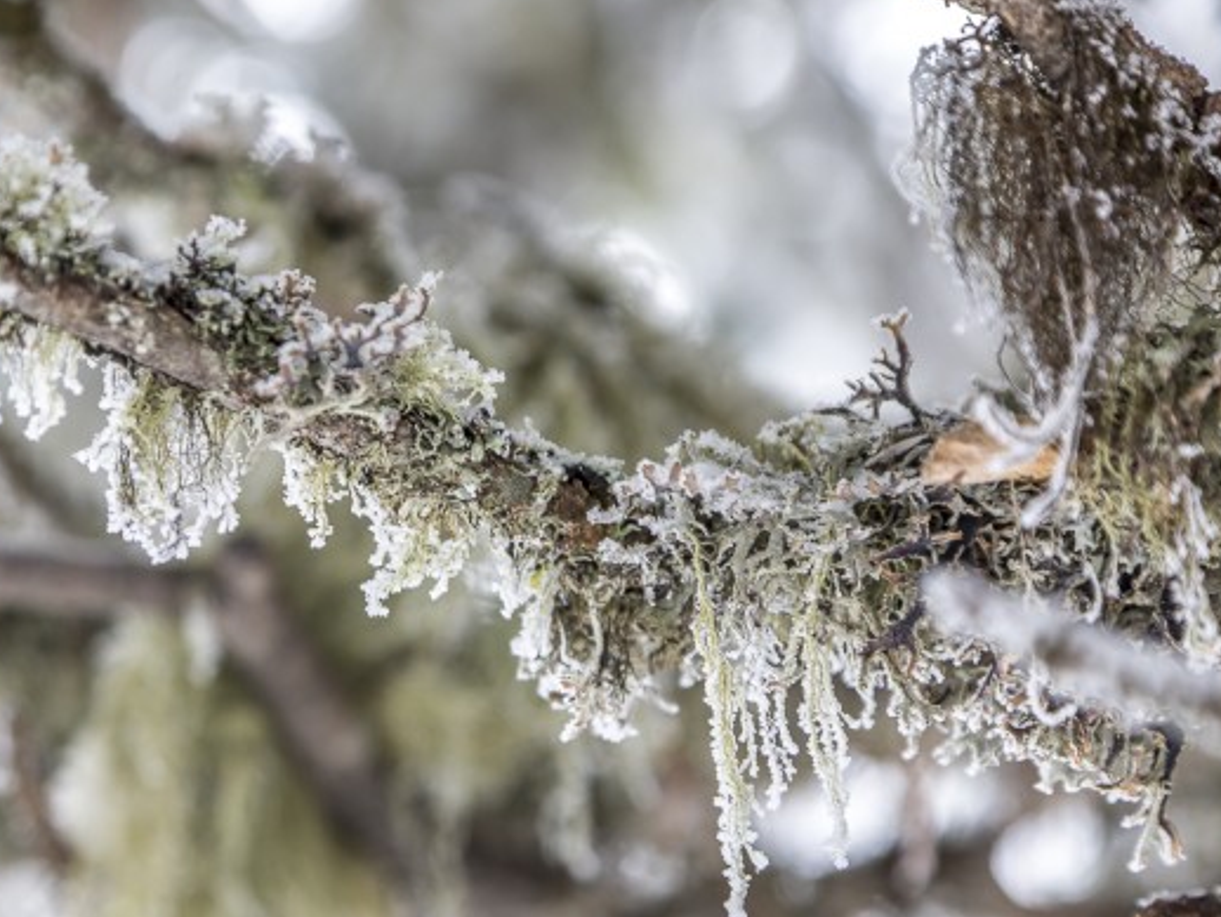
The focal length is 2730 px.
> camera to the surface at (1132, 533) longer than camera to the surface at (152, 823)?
No
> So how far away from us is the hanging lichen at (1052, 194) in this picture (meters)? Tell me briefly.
Around 0.37 m.
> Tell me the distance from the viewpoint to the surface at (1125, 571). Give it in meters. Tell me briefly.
Estimated at 0.38 m.
